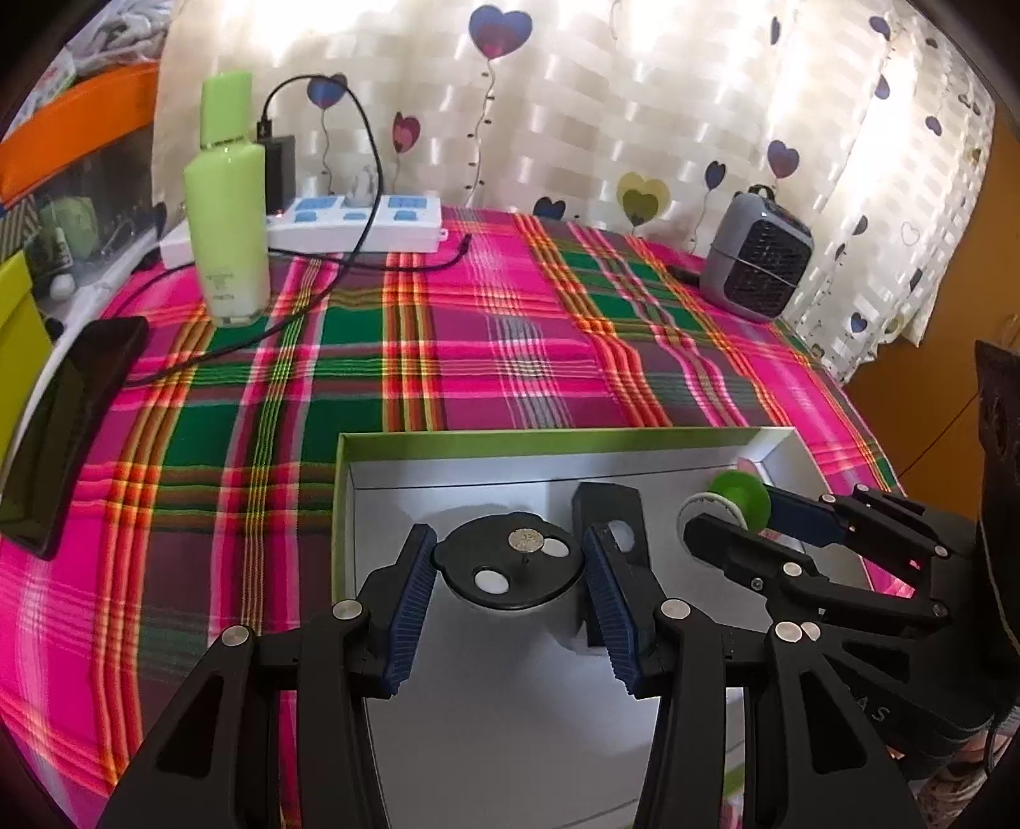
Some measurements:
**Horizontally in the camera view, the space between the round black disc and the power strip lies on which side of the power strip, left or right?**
Right

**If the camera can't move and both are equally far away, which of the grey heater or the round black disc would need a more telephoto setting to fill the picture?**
The round black disc

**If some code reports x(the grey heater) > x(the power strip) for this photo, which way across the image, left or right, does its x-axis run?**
Right

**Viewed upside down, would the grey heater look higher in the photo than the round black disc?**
No

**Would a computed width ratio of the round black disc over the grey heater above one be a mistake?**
Yes

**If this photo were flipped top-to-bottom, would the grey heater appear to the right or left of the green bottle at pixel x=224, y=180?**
Right

